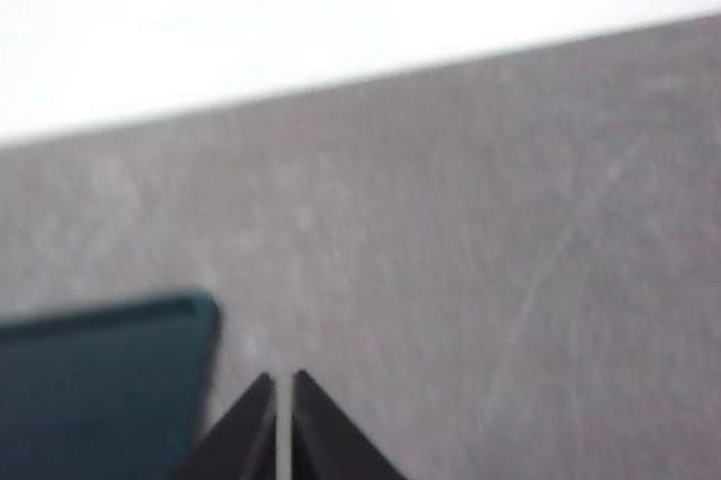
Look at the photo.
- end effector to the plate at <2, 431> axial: 18.3 centimeters
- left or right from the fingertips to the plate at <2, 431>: left
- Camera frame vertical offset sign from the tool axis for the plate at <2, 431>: down
